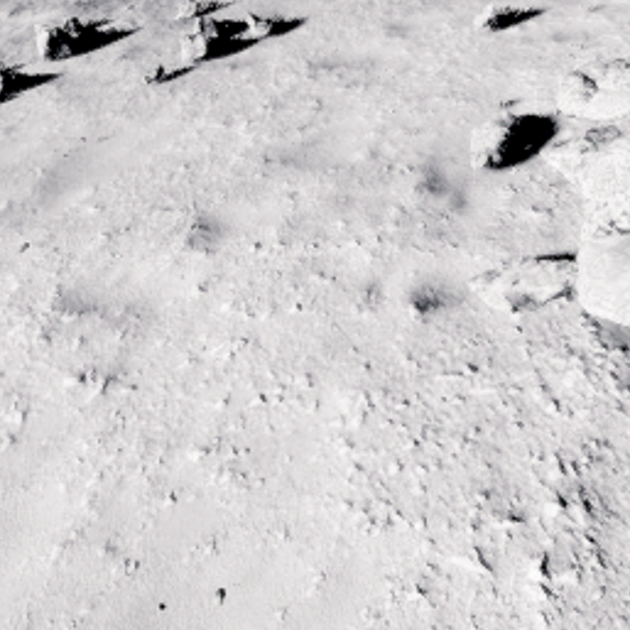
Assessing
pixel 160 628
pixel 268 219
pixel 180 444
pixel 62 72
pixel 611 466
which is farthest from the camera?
pixel 62 72

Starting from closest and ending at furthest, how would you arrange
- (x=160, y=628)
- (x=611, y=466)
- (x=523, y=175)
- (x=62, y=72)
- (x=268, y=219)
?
(x=611, y=466) → (x=160, y=628) → (x=523, y=175) → (x=268, y=219) → (x=62, y=72)

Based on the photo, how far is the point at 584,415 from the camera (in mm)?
4176

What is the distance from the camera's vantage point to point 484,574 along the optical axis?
384 cm

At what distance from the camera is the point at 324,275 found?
5.77 metres

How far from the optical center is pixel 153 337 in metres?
5.91

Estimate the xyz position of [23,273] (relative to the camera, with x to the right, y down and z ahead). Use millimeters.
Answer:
(-2339, -419, 7072)

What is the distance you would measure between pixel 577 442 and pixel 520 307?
38.3 inches

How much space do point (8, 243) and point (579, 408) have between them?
541cm

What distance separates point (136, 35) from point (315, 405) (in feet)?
29.6

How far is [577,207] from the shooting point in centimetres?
541

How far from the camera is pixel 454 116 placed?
703 cm

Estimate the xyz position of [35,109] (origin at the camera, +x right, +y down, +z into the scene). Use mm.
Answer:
(-3486, -2671, 10391)

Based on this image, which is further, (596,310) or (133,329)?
(133,329)

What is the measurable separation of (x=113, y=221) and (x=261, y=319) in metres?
2.37

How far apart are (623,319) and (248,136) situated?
4.84 m

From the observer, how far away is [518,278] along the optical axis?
4.84 meters

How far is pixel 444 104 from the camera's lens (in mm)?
7287

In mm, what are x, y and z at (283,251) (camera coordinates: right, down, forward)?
(-220, -515, 6186)

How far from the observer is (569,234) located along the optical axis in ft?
17.1

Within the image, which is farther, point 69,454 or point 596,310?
point 69,454

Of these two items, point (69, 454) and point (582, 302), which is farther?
point (69, 454)

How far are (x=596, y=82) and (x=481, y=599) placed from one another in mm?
4273
